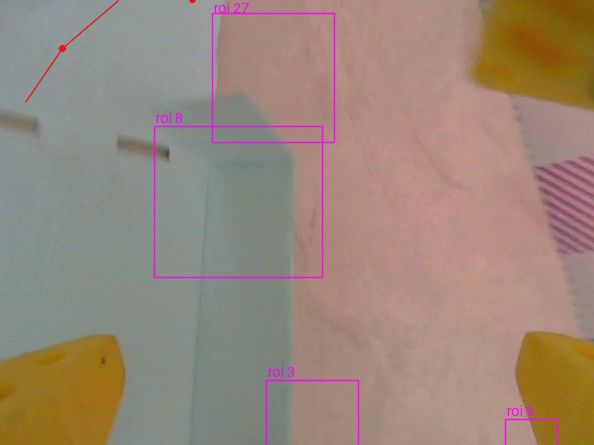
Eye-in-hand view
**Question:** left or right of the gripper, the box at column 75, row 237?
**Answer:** left

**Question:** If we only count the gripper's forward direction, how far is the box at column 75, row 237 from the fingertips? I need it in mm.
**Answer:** 56

